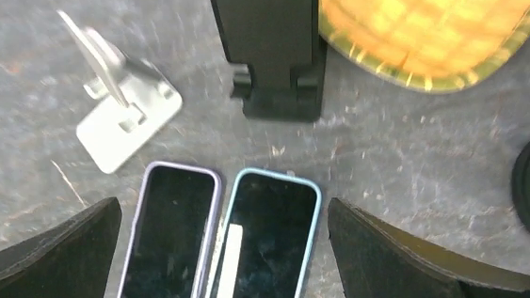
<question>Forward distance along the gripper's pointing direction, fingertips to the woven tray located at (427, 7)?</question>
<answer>8.4 inches</answer>
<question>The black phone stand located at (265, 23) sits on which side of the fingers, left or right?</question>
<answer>right</answer>
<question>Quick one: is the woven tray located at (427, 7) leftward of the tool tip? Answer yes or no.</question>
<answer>no</answer>
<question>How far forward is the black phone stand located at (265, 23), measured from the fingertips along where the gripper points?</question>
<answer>5.5 inches</answer>
